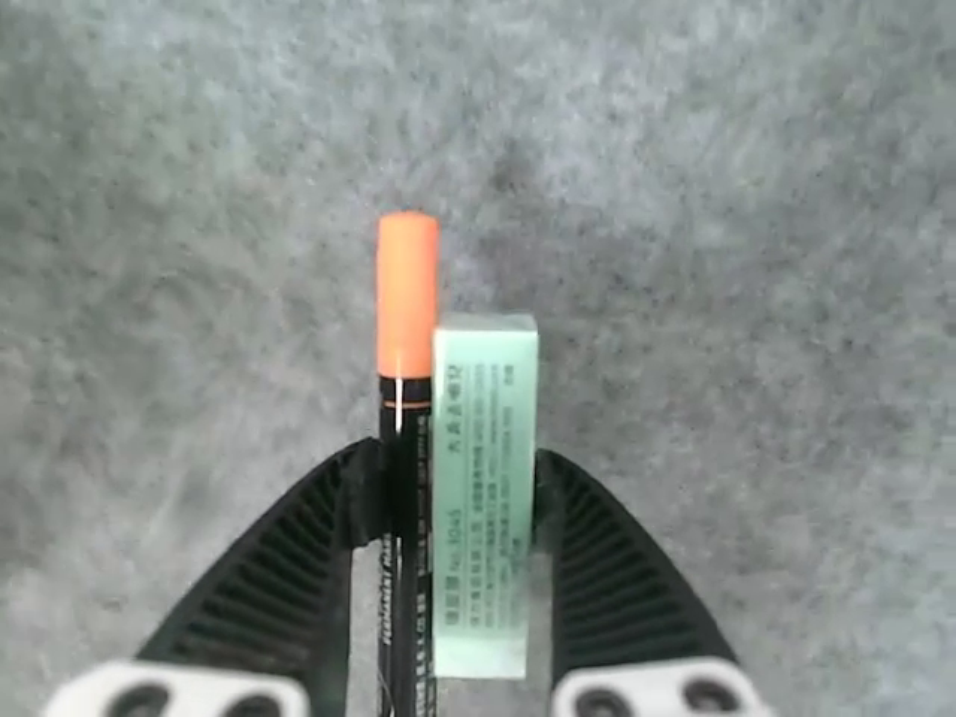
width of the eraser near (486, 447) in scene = 17 millimetres
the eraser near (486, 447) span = 66 millimetres
